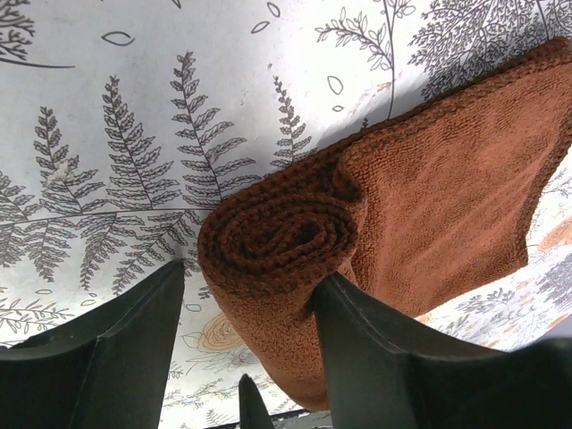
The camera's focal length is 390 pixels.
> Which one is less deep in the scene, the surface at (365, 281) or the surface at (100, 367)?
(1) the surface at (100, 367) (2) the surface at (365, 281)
1
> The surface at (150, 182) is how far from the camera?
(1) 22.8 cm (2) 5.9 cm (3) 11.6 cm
3
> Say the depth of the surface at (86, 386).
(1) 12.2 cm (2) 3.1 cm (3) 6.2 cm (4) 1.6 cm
3
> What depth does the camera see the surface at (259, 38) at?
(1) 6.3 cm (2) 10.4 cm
2
